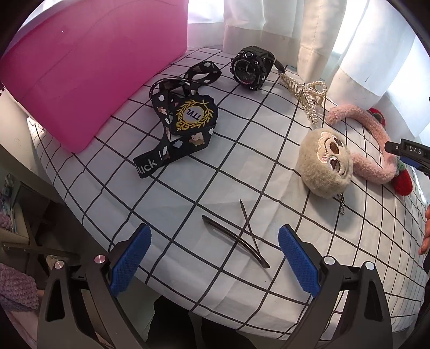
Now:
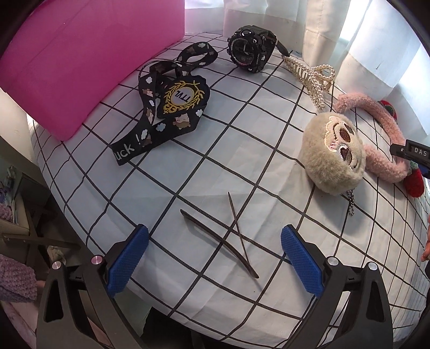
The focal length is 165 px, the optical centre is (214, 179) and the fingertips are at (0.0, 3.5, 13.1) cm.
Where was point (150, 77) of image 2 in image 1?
[162, 95]
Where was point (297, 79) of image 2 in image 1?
[292, 95]
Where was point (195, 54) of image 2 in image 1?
[200, 72]
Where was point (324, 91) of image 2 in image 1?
[317, 105]
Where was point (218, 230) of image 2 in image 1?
[233, 231]
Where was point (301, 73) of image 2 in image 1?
[296, 89]
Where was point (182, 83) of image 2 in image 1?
[192, 102]
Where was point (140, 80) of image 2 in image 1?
[153, 98]
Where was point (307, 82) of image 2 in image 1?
[302, 97]
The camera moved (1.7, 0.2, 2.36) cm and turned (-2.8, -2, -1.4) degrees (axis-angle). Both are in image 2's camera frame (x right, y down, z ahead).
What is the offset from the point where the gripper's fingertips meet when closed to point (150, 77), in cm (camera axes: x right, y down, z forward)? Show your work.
Match in image 1: (162, 95)
Lens distortion: too large to triangulate
Estimated depth: about 15.1 cm
Right of the camera: about -7.3 cm
Down from the camera: about -11.6 cm
Offset = (right, down, depth) - fingertips = (-7.3, -11.6, 15.1) - (0.0, 3.5, 13.1) = (-7.3, -15.1, 2.0) cm
Would closing now pinch that exact spot? no
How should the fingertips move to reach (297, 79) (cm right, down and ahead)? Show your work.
Match in image 1: (292, 95)
Lens distortion: too large to triangulate
Estimated depth: about 18.5 cm
Right of the camera: about 12.0 cm
Down from the camera: about -14.5 cm
Offset = (right, down, depth) - fingertips = (12.0, -14.5, 18.5) - (0.0, 3.5, 13.1) = (12.0, -18.0, 5.4) cm
Would closing now pinch that exact spot? no
